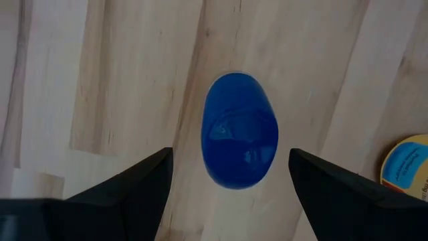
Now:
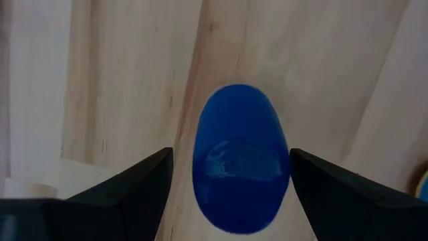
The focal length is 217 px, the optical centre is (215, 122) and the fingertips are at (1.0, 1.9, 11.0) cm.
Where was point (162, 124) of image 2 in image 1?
[165, 116]
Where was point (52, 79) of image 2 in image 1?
[65, 76]
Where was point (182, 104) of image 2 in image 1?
[182, 97]
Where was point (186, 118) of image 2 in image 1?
[186, 110]
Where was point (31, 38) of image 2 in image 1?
[48, 40]
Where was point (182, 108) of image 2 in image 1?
[182, 101]
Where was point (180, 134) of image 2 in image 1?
[180, 124]
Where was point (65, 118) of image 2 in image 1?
[75, 111]
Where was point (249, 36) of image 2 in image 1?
[240, 40]
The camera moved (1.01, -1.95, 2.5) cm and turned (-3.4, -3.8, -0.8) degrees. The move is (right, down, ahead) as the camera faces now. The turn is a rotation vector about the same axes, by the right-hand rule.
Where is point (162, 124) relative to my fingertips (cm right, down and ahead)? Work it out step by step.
In image 1: (165, 116)
Lens distortion: small
With the camera's turn undone = (165, 116) rotated by (3.4, 3.8, 0.8) degrees = (180, 103)
Disparity in y = 103 - 124 = -21 px
Pixels from centre = 103 - 122 = -19 px
Depth = (focal length · move down - pixels from centre · move ahead) / disparity = (217 · (-1.95) - (-19) · 2.5) / (-21) = (-423.15 - (-47.5)) / (-21) = -375.65 / (-21) = 17.9 cm
Right of the camera = (x - centre x) · depth / focal length = (162 - 215) · 17.9 / 217 = -4.4 cm
Down from the camera = (y - centre y) · depth / focal length = (124 - 122) · 17.9 / 217 = 0.2 cm
From the fingertips = (right, down, depth) - fingertips = (-4.4, 0.2, 17.9) - (1.0, 1.9, 11.0) = (-5.4, -1.7, 6.9) cm
If I closed now, would that point be between the fingertips? no
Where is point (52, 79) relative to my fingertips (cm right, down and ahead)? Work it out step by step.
In image 1: (65, 76)
Lens distortion: small
With the camera's turn undone = (65, 76) rotated by (3.4, 3.8, 0.8) degrees = (84, 63)
Disparity in x = 84 - 52 = 32 px
Pixels from centre = 84 - 215 = -131 px
Depth = (focal length · move right - pixels from centre · move ahead) / disparity = (217 · 1.01 - (-131) · 2.5) / 32 = (219.17 - (-327.5)) / 32 = 546.67 / 32 = 17.1 cm
Right of the camera ≈ -13.0 cm
Down from the camera ≈ -3.5 cm
From the fingertips = (right, down, depth) - fingertips = (-13.0, -3.5, 17.1) - (1.0, 1.9, 11.0) = (-14.0, -5.4, 6.1) cm
If I closed now, would that point be between the fingertips? no
